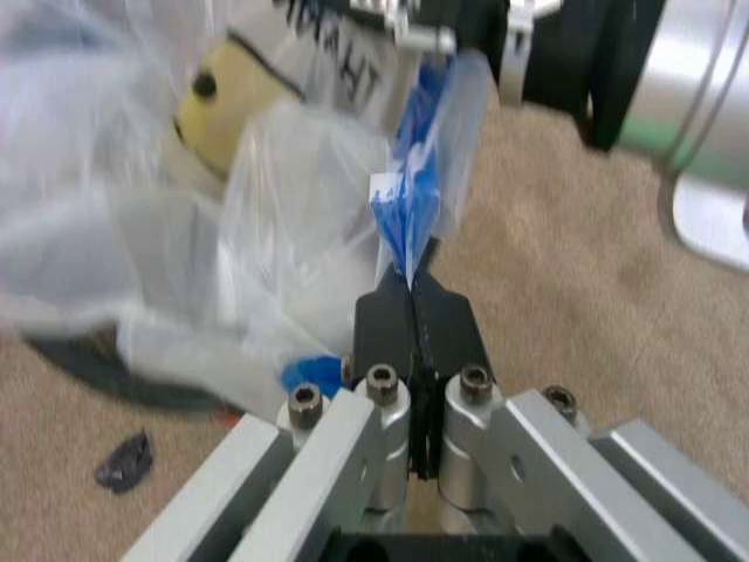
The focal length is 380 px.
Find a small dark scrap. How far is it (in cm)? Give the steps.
Location: (129, 463)
Opposite edges: (114, 450), (142, 477)
Size in pixels = √((142 - 114)² + (477 - 450)²) = 39 px
Actual size ≈ 4.5 cm
Depth = focal length · actual size / size in pixels = 380 · 4.5 / 39 = 43.8 cm
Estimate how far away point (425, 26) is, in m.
0.189
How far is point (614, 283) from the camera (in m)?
0.653
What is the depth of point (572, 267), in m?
0.656
